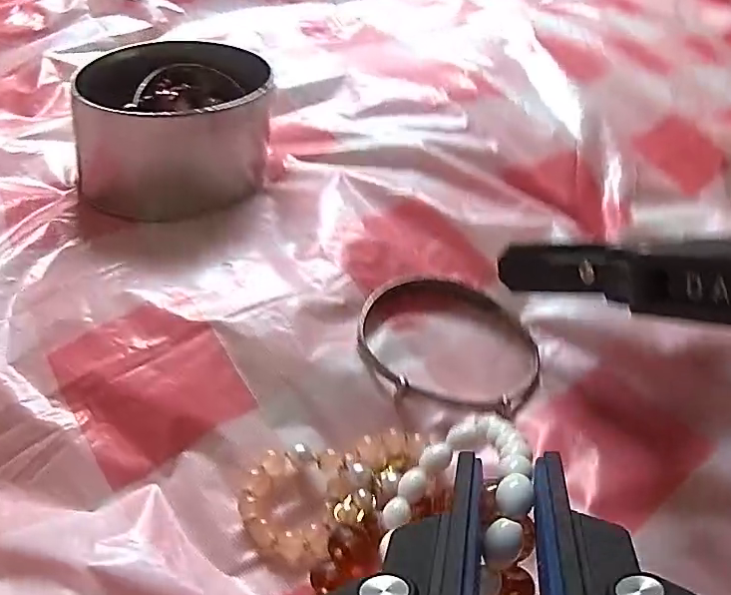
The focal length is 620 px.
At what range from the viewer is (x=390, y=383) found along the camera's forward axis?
8.09 inches

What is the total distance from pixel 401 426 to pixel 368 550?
0.05 m

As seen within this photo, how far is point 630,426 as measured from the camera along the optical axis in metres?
0.19

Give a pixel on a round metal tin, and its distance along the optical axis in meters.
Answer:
[171, 157], 0.243 meters

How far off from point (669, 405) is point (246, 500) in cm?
14.6

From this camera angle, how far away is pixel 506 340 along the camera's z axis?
0.726 feet

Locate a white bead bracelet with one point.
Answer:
[430, 466]

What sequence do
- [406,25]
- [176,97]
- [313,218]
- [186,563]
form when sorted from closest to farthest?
[186,563]
[313,218]
[176,97]
[406,25]

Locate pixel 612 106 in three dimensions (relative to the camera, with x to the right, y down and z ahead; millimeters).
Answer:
(154, -125, 358)

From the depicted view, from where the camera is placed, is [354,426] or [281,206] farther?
[281,206]

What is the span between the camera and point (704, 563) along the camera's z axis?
0.15 m

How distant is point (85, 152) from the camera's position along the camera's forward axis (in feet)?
0.81

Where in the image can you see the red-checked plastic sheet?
(136, 366)

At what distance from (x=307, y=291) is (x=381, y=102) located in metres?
0.15

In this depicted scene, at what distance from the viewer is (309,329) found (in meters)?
0.21

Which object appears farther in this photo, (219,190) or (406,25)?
(406,25)

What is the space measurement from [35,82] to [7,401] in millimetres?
218

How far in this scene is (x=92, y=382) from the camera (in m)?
0.19

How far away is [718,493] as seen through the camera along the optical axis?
0.17 m

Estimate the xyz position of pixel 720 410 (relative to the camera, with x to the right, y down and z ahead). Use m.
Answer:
(0.126, 0.041, 0.192)

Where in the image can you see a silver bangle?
(453, 393)
